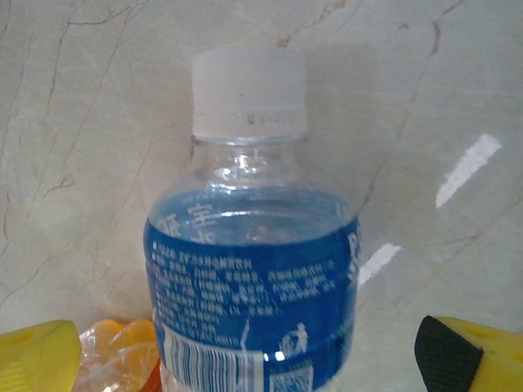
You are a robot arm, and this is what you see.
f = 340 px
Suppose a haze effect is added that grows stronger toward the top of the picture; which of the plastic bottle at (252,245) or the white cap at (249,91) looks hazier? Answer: The white cap
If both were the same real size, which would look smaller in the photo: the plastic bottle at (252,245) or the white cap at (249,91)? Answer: The white cap
